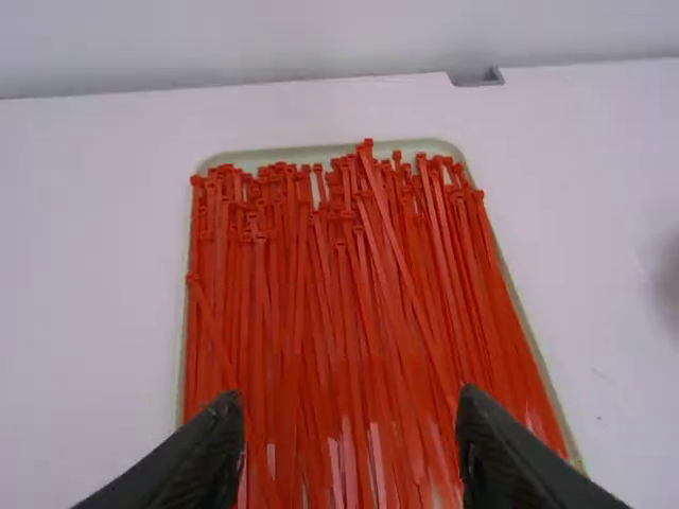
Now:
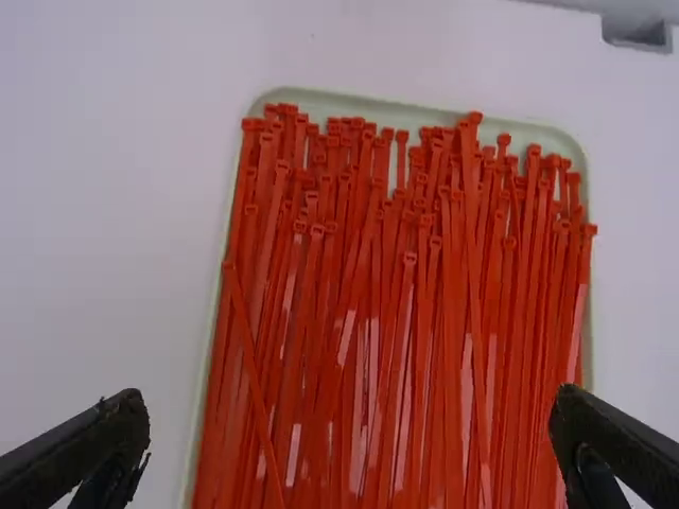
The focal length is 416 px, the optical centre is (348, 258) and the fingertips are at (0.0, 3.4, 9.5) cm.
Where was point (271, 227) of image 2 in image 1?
[222, 242]
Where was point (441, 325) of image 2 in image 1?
[378, 281]
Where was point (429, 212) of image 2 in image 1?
[349, 210]
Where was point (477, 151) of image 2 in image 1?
[376, 163]
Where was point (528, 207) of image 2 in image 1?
[427, 192]
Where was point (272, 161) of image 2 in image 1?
[217, 200]
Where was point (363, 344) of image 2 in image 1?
[315, 308]
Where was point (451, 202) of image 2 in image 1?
[364, 200]
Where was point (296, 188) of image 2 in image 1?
[239, 214]
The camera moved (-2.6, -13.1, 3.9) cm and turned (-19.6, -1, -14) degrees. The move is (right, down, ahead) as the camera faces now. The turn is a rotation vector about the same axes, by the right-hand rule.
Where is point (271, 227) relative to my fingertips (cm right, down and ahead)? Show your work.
In image 1: (222, 242)
Lens distortion: small
Without the rotation = (222, 242) rotated by (19.6, 1, 14) degrees = (246, 60)
Disparity in y = 60 - 227 = -167 px
Pixels from centre = 60 - 258 = -198 px
Depth = (focal length * move down - pixels from centre * move ahead) / disparity = (416 * (-13.1) - (-198) * 3.9) / (-167) = (-5449.6 - (-772.2)) / (-167) = -4677.4 / (-167) = 28.0 cm
Right of the camera = (x - centre x) * depth / focal length = (271 - 348) * 28.0 / 416 = -5.2 cm
Down from the camera = (y - centre y) * depth / focal length = (227 - 258) * 28.0 / 416 = -2.1 cm
Offset = (right, down, depth) - fingertips = (-5.2, -2.1, 28.0) - (0.0, 3.4, 9.5) = (-5.2, -5.5, 18.5) cm
Would closing now pinch that exact spot? no
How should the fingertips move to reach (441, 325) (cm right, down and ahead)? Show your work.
In image 1: (378, 281)
Lens distortion: small
Without the rotation = (378, 281) rotated by (19.6, 1, 14) degrees = (398, 145)
Disparity in y = 145 - 325 = -180 px
Pixels from centre = 145 - 258 = -113 px
Depth = (focal length * move down - pixels from centre * move ahead) / disparity = (416 * (-13.1) - (-113) * 3.9) / (-180) = (-5449.6 - (-440.7)) / (-180) = -5008.9 / (-180) = 27.8 cm
Right of the camera = (x - centre x) * depth / focal length = (441 - 348) * 27.8 / 416 = 6.2 cm
Down from the camera = (y - centre y) * depth / focal length = (325 - 258) * 27.8 / 416 = 4.5 cm
Offset = (right, down, depth) - fingertips = (6.2, 4.5, 27.8) - (0.0, 3.4, 9.5) = (6.2, 1.1, 18.3) cm
Would closing now pinch that exact spot? no
